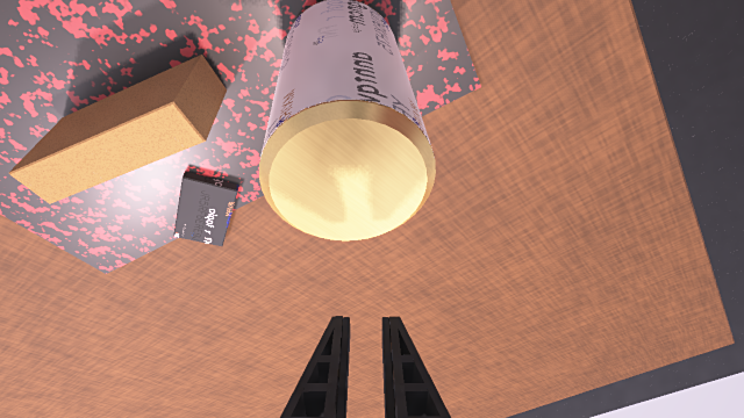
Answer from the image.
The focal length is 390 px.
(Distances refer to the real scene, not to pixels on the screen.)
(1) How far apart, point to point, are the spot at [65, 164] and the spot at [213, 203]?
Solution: About 10 centimeters.
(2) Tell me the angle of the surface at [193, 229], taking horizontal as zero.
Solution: About 0 deg.
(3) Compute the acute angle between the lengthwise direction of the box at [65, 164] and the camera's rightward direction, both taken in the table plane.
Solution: About 21 deg.
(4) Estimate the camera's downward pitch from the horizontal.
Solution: About 47 deg.
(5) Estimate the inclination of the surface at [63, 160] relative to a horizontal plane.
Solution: About 0 deg.
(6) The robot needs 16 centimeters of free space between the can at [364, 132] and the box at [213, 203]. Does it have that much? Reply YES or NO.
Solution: NO.
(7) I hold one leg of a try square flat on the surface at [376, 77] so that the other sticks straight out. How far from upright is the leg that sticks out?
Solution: About 90 deg.
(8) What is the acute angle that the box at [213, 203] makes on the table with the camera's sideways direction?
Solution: About 66 deg.
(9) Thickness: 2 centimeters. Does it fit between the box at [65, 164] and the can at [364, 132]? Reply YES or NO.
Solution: YES.
